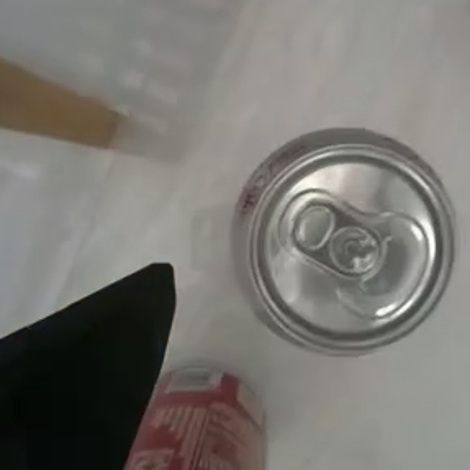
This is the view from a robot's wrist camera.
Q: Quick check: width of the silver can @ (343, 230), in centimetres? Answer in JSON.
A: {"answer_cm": 10.6}
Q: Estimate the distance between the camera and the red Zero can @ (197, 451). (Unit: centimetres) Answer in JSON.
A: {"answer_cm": 17.8}
